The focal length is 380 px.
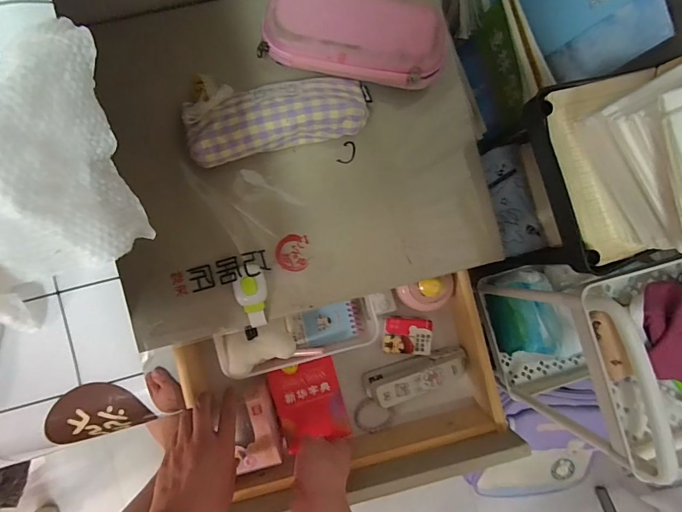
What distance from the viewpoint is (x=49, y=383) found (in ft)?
0.58

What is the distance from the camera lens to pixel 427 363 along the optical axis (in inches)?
23.54

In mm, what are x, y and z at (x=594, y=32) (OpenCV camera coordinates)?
(350, -309, 542)

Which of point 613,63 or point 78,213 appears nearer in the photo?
point 78,213

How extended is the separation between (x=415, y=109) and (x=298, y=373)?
39.8cm

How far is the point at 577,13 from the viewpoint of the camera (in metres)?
0.55

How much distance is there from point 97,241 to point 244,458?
18.06 inches

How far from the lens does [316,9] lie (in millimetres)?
441

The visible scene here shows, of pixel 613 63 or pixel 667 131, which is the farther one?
pixel 613 63

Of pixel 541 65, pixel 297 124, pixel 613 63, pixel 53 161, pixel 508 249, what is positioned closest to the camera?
pixel 53 161

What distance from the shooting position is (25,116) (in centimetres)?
15.5

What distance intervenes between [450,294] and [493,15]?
17.52 inches

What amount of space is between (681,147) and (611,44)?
326mm

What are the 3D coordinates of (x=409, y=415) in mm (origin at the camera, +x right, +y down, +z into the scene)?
(109, 257, 623)

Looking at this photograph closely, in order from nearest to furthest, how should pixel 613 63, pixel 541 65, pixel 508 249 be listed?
pixel 613 63 → pixel 541 65 → pixel 508 249

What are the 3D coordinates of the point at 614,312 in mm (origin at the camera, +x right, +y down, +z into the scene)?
(269, 55, 390)

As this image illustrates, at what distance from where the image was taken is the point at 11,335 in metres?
0.18

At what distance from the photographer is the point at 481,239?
0.50 meters

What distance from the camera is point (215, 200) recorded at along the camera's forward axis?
1.539 ft

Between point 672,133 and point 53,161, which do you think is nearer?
point 53,161

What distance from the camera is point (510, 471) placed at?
885 mm

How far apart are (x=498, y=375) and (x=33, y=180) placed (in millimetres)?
700

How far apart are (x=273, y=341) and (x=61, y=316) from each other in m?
0.35
